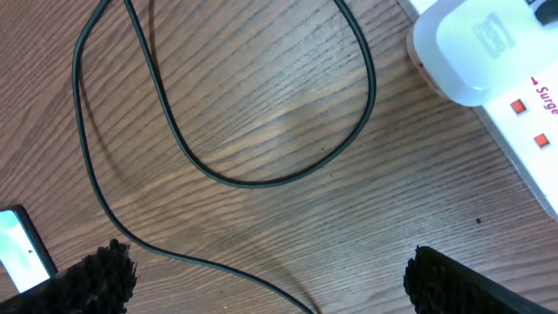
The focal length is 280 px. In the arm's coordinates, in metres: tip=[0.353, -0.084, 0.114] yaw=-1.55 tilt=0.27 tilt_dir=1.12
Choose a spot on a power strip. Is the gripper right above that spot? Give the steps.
Power strip: pixel (518, 118)
Where the gripper would land: (317, 155)
Error right in the picture ≈ 0.107 m
Error up in the picture ≈ 0.038 m
Picture right, in the arm's axes = (cos(yaw), sin(yaw)) = (cos(-1.55), sin(-1.55)) = (0.021, -1.000)
Picture up, in the arm's axes = (-sin(yaw), cos(yaw)) = (1.000, 0.021)
Move = error right * picture right + error up * picture up = 0.107 * (0.021, -1.000) + 0.038 * (1.000, 0.021) = (0.040, -0.106) m
Goal = tip + move = (0.353, -0.084) + (0.040, -0.106) = (0.393, -0.190) m
Length of the move = sqrt(0.040^2 + (-0.106)^2) = 0.113 m
Lined up (within 0.02 m)? 0.113 >= 0.02, so no
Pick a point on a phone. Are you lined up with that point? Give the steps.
Phone: pixel (26, 260)
Where the gripper would land: (317, 155)
Error right in the picture ≈ -0.330 m
Error up in the picture ≈ -0.156 m
Picture right, in the arm's axes = (cos(yaw), sin(yaw)) = (cos(-1.55), sin(-1.55)) = (0.021, -1.000)
Picture up, in the arm's axes = (-sin(yaw), cos(yaw)) = (1.000, 0.021)
Move = error right * picture right + error up * picture up = -0.330 * (0.021, -1.000) + (-0.156) * (1.000, 0.021) = (-0.163, 0.327) m
Goal = tip + move = (0.353, -0.084) + (-0.163, 0.327) = (0.190, 0.243) m
Length of the move = sqrt((-0.163)^2 + 0.327^2) = 0.365 m
Lined up (within 0.02 m)? 0.365 >= 0.02, so no
